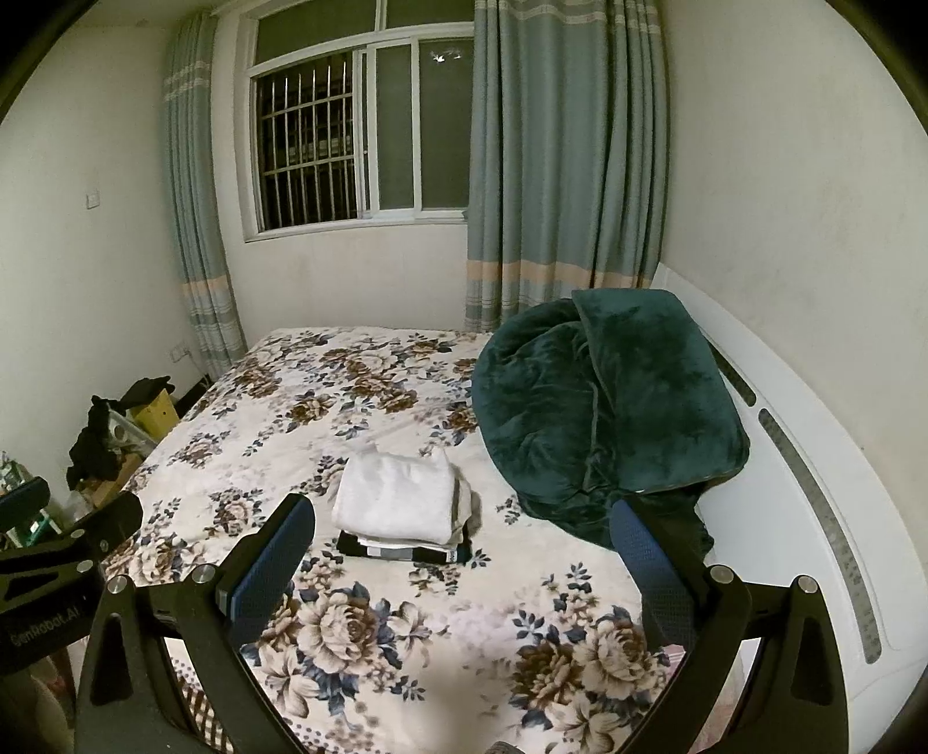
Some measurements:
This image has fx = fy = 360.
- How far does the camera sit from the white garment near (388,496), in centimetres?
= 69.2
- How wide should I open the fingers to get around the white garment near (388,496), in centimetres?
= 24.2
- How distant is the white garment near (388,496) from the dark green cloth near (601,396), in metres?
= 0.586
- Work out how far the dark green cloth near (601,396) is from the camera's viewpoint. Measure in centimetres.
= 88.4
